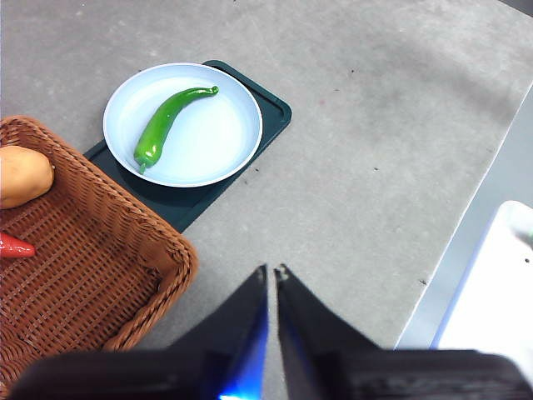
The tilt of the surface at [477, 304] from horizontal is 1 degree.
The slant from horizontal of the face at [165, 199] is 0 degrees.
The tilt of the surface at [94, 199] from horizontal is 63 degrees.
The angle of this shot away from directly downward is 29 degrees.
